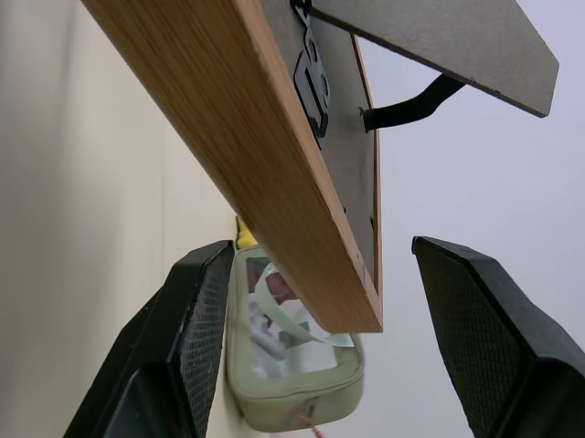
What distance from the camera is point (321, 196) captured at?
8.6 centimetres

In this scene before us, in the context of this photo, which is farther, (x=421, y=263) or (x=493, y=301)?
(x=421, y=263)

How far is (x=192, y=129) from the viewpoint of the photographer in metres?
0.078

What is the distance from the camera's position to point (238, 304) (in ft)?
1.394

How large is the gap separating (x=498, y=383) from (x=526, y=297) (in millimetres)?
16

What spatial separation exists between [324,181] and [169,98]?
0.128 ft

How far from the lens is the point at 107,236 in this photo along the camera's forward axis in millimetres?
207

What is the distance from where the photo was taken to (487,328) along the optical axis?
66 millimetres

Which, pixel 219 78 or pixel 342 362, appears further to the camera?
pixel 342 362

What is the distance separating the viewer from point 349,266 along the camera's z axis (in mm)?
104

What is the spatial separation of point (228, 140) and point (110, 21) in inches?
1.20

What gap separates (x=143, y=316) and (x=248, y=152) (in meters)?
0.040

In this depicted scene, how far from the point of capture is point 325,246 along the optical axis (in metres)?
0.098

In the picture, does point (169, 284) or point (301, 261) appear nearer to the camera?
point (169, 284)

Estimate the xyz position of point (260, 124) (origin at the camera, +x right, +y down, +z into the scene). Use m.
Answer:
(-0.005, -0.019, 0.073)

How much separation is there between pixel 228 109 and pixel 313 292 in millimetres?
66

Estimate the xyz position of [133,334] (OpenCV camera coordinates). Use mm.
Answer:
(-27, 20, 63)

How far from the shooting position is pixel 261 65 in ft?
0.213

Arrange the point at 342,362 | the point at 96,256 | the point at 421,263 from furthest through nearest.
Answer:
the point at 342,362 > the point at 96,256 > the point at 421,263

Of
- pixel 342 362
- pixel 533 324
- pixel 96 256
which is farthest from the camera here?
pixel 342 362

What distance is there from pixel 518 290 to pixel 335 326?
0.242ft

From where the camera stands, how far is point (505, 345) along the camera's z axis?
0.061 metres

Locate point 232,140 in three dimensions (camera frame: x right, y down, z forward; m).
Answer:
(-0.012, -0.017, 0.077)
